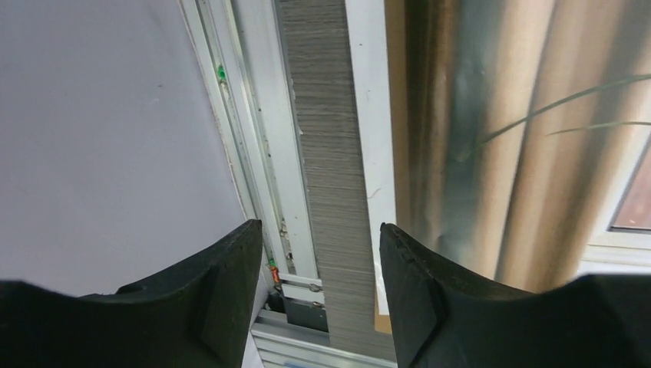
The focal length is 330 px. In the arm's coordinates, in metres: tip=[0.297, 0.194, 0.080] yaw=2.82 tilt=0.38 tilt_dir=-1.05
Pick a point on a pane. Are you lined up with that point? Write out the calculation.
Pane: at (633, 216)
Going straight down, the gripper lands at: (351, 156)
Offset right in the image ≈ 0.152 m
Offset up in the image ≈ -0.011 m
Image right, in the arm's axes = (cos(yaw), sin(yaw)) = (cos(2.82), sin(2.82)) = (-0.949, 0.316)
Image up, in the arm's axes = (-sin(yaw), cos(yaw)) = (-0.316, -0.949)
Move = offset right × image right + offset up × image up = 0.152 × (-0.949, 0.316) + (-0.011) × (-0.316, -0.949) = (-0.141, 0.058) m
Goal = tip + move = (0.297, 0.194) + (-0.141, 0.058) = (0.156, 0.252) m
Distance to move = √((-0.141)² + 0.058²) = 0.152 m
Lined up (within 0.02 m)? 0.152 ≥ 0.02, so no
